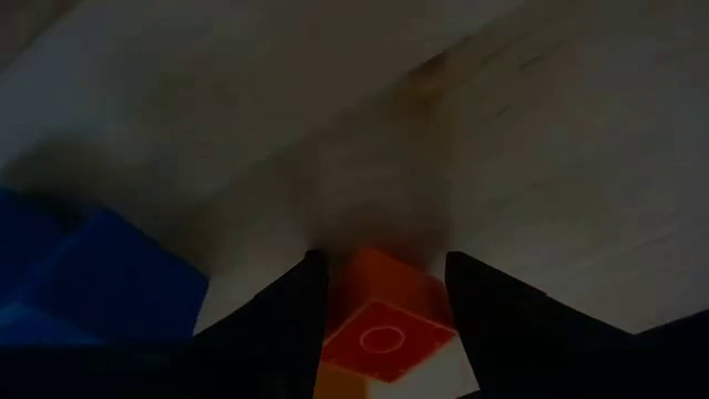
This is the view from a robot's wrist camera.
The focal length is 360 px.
**camera to the small orange plastic block at (386, 331) distance pls
a. 9.9 cm
b. 14.3 cm**
a

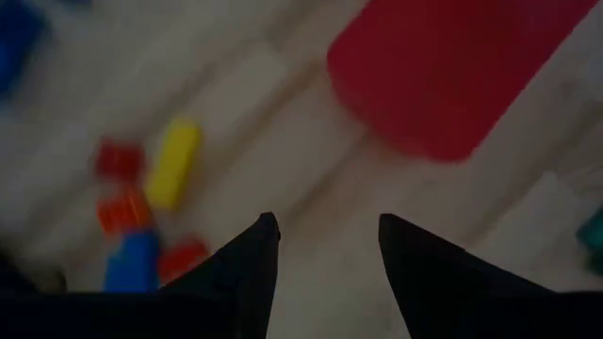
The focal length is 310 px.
**camera to point (81, 119) distance pls
a. 43.5 cm
b. 27.8 cm**
b

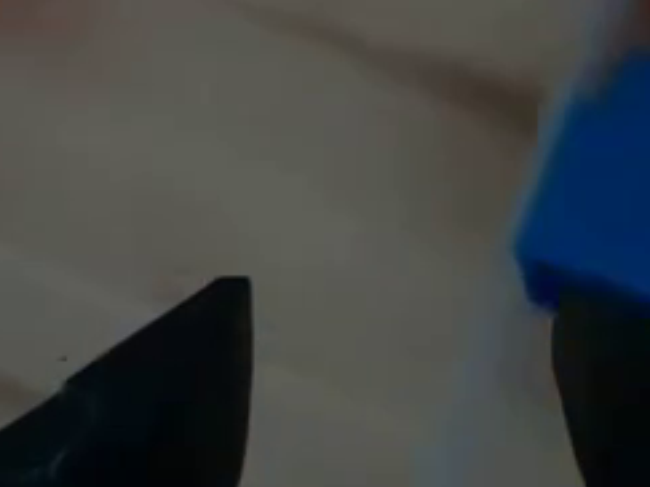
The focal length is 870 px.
**camera to point (402, 295) distance pls
a. 23.8 cm
b. 45.6 cm**
a

